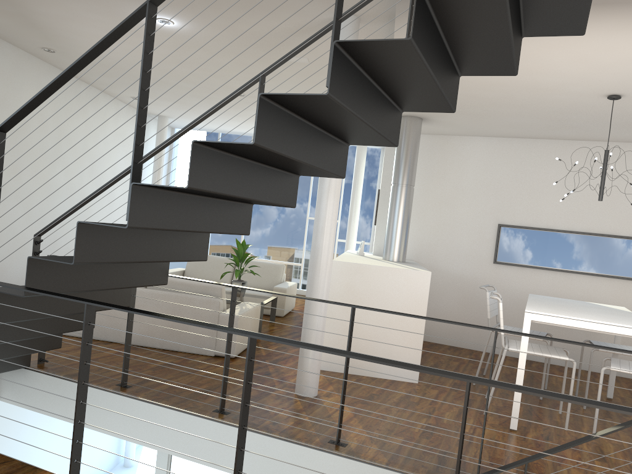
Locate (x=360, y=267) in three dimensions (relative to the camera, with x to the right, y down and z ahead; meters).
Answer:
(0.33, 0.12, 4.13)

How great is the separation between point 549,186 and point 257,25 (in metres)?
3.30

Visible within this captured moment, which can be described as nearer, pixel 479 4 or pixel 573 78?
pixel 479 4

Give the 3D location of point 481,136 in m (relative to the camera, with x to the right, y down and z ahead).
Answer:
(1.69, -1.18, 5.62)

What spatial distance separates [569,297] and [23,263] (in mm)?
5396

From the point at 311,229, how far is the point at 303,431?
5.89 meters

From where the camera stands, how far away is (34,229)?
5.55 m

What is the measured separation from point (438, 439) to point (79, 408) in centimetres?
187

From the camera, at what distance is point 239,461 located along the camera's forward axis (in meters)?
1.79

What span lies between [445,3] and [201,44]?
3008 millimetres

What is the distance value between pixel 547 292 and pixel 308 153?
13.2ft

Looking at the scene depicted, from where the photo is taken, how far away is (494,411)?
11.9 feet

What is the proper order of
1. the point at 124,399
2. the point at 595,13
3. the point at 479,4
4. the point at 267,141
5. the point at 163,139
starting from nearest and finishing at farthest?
the point at 479,4 → the point at 267,141 → the point at 595,13 → the point at 124,399 → the point at 163,139

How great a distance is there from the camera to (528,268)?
5474mm

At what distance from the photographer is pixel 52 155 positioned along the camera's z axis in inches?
225

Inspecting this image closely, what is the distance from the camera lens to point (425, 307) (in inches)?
161

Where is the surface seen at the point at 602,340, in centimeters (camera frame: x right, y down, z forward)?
(274, 85, 522)

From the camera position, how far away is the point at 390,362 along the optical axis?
1593 millimetres

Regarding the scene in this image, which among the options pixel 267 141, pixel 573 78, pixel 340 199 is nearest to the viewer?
pixel 267 141

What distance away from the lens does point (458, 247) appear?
18.8 ft

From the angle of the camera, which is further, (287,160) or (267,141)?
(287,160)

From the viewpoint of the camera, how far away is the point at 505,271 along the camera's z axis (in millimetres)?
5555

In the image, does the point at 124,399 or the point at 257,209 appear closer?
the point at 124,399
